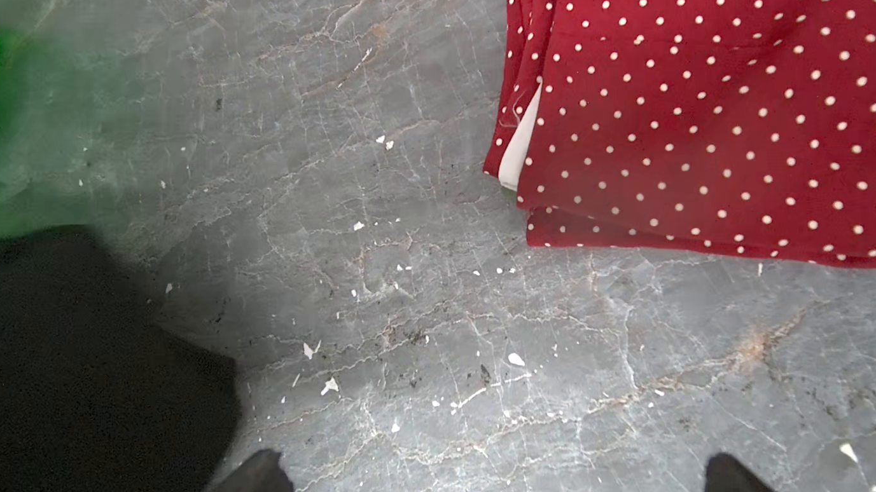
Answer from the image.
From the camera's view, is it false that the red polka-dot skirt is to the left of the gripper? yes
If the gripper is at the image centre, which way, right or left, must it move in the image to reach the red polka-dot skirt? right
